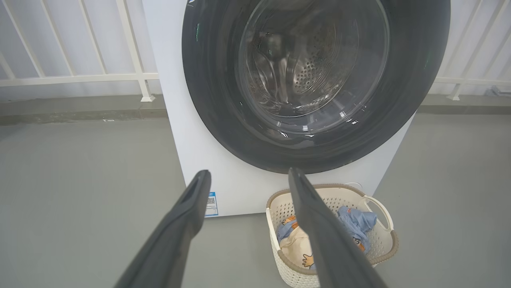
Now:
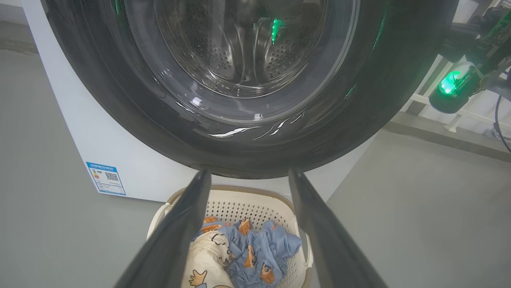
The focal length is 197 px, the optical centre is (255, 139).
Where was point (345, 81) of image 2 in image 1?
[388, 87]
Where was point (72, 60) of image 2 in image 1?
[200, 115]
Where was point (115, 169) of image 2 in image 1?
[214, 194]
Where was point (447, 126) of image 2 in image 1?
[450, 96]
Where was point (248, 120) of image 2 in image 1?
[318, 130]
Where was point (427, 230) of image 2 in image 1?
[463, 189]
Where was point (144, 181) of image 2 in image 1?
[235, 198]
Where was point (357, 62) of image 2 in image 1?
[394, 73]
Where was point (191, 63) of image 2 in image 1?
[270, 98]
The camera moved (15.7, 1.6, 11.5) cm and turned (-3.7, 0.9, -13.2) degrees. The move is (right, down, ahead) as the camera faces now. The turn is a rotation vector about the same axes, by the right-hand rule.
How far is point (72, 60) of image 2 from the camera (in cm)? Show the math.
In image 1: (200, 115)
Lens distortion: too large to triangulate
Depth by eye: about 25.9 cm
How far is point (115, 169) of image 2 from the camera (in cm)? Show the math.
In image 1: (214, 194)
Lens distortion: small
Corrected for the turn = (214, 194) rotated by (3.7, -0.9, 13.2) degrees = (201, 170)
Shift in x = 201 - 115 = 86 px
Pixels from centre = 201 - 255 = -54 px
Depth = (focal length * move right - pixels from centre * move ahead) / shift = (197 * 15.7 - (-54) * 11.5) / 86 = (3092.9 - (-621)) / 86 = 3713.9 / 86 = 43.2 cm
